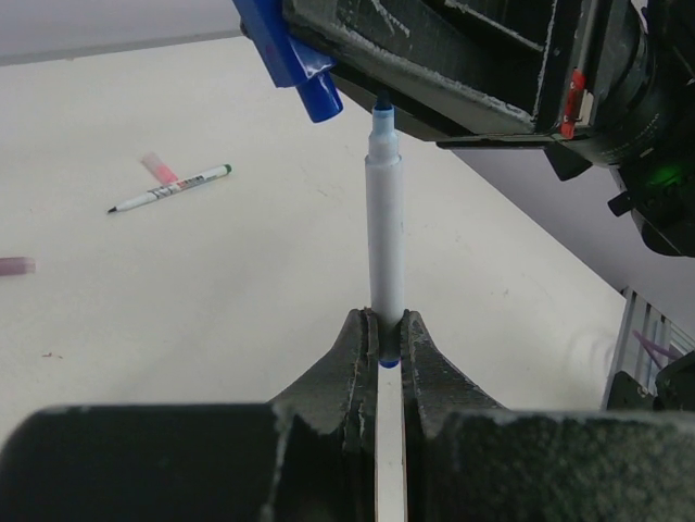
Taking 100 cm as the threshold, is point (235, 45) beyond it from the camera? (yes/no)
no
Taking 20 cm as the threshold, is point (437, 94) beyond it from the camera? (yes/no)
no
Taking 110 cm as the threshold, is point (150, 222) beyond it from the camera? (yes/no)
no
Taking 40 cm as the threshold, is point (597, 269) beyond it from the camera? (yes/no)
yes
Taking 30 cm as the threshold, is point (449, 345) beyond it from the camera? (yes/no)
yes
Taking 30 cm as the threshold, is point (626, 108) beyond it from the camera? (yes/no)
no
